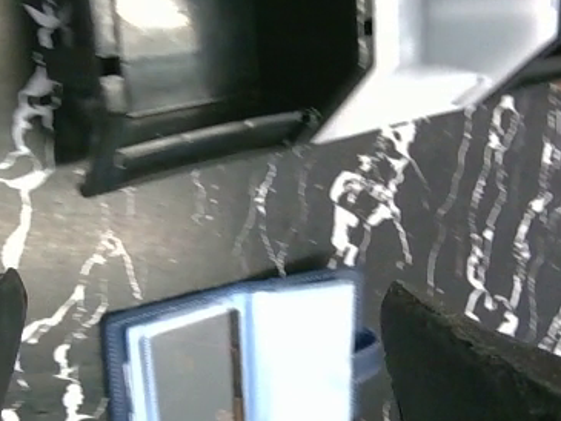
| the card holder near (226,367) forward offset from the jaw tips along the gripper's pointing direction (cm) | 6.9 |
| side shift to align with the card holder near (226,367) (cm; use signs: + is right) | 1.2 |
